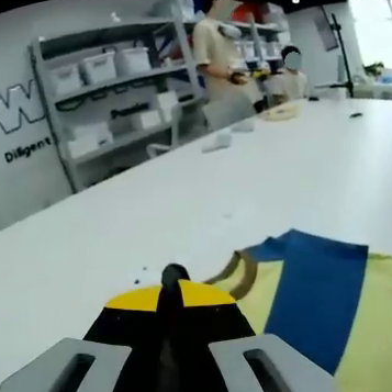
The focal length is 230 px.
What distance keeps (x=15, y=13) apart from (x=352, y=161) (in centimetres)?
308.9

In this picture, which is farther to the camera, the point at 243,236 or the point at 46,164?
the point at 46,164

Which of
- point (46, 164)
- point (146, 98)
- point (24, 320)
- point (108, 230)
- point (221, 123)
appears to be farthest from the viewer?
point (146, 98)

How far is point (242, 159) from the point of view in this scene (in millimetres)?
767

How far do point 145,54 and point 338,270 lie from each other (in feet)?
7.50

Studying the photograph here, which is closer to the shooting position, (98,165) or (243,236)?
(243,236)

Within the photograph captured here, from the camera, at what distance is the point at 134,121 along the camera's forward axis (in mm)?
2332

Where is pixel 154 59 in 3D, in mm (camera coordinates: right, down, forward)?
(-494, -1739, 2591)

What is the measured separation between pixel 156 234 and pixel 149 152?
5.304ft

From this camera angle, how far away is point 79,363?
0.05m

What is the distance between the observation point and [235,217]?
0.48 metres

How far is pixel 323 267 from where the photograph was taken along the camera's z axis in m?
0.30

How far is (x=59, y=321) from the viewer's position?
29.1 cm

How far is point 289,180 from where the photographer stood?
564 mm

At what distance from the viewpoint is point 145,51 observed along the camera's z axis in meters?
1.90

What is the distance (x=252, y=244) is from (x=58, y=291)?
0.36 meters

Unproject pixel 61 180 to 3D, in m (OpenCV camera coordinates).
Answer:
(-1.409, -0.144, 2.176)

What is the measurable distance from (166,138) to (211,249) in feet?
8.16

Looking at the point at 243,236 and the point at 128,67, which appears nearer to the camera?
the point at 243,236

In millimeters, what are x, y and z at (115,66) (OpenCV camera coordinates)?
(-724, -1211, 1846)

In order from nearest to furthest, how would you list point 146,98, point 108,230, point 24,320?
point 24,320
point 108,230
point 146,98

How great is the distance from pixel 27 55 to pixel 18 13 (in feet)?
1.94

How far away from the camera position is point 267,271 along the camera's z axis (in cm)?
32.4
